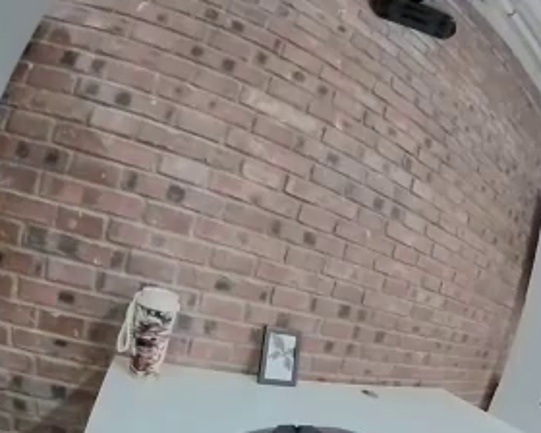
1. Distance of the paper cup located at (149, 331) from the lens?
51.3 centimeters
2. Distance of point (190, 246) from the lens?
66.3 centimeters
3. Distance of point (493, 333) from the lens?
110.7 centimeters
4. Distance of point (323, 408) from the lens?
57.6 centimeters
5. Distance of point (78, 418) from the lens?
52.9 centimeters
